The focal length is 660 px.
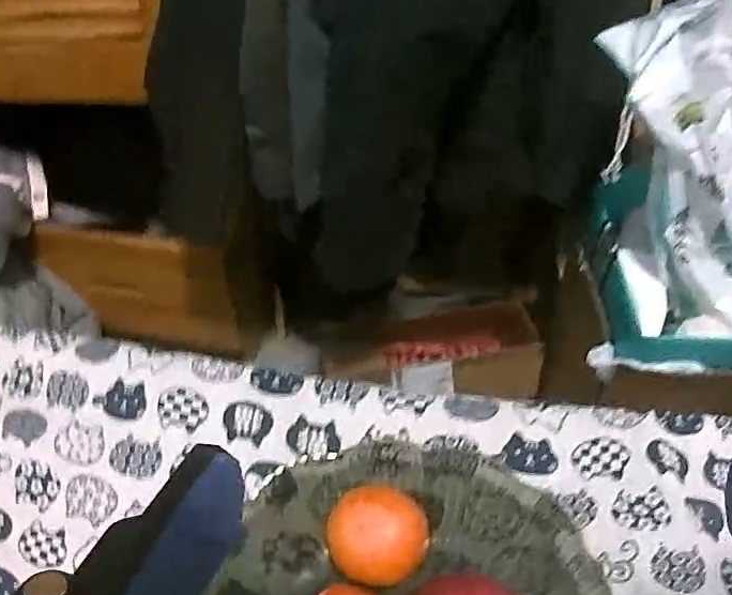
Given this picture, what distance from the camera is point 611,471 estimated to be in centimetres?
42.4

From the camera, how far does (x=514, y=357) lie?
0.81 meters

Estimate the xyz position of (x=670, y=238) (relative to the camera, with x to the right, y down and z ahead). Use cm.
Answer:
(30.5, -5.9, 61.1)

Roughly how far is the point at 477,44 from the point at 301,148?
192 mm

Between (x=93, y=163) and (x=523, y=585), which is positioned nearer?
(x=523, y=585)

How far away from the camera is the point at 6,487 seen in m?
0.44

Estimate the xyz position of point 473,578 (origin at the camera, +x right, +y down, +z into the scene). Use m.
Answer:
(0.055, 0.156, 0.338)

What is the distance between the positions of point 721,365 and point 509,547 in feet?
1.04

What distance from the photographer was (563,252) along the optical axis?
77.2 centimetres

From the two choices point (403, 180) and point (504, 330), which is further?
point (504, 330)

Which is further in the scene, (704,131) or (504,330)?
(504,330)

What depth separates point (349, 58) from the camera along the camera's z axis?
1.735 ft

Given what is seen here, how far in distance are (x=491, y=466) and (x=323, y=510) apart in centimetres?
12.0

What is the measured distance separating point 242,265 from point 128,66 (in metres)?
0.33

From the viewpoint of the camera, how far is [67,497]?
44.0 centimetres

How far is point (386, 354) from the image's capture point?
2.929ft

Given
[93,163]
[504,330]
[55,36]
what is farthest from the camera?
[93,163]

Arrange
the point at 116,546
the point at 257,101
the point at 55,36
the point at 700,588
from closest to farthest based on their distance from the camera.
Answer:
1. the point at 116,546
2. the point at 700,588
3. the point at 257,101
4. the point at 55,36

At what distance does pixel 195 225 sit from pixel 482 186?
1.035 ft

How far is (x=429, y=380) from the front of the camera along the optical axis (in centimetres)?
80.6

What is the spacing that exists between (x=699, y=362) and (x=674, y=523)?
9.33 inches

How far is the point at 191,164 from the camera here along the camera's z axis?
662 mm

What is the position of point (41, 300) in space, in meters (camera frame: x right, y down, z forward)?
(-0.484, 0.008, 0.889)
